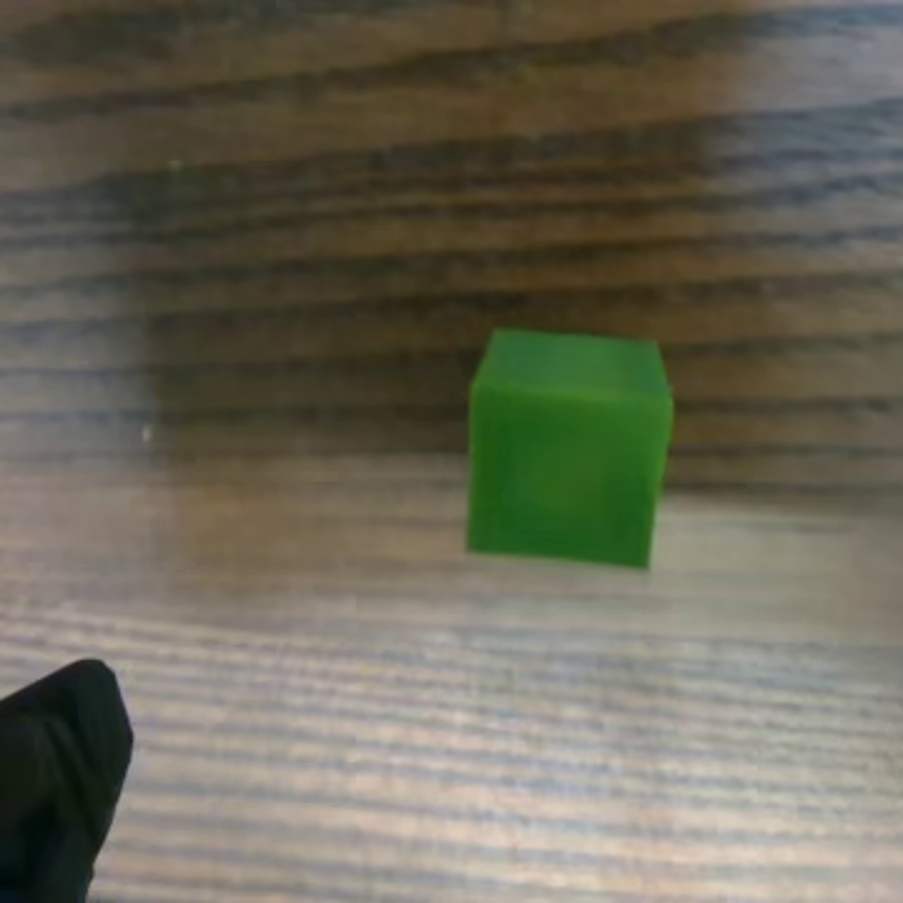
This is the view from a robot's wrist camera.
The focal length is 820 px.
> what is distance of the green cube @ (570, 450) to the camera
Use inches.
The depth is 4.1 inches.
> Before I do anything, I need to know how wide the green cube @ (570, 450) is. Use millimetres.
The green cube @ (570, 450): about 25 millimetres.
